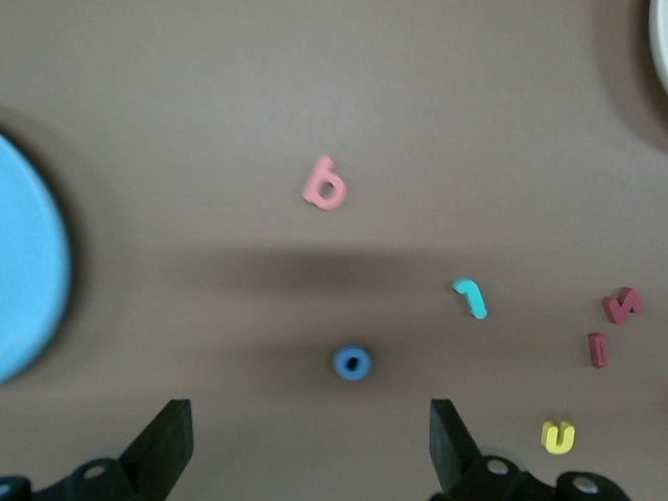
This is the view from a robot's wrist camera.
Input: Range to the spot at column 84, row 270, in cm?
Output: It's roughly 28.0cm from the lens.
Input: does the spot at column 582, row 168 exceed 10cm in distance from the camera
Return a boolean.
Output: true
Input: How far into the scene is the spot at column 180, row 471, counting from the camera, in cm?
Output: Estimated at 14.0cm.
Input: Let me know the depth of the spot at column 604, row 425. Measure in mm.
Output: Depth: 333mm.
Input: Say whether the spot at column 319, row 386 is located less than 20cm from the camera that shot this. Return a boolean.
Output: false
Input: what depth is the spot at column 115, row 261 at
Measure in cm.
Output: Its depth is about 28.1cm.
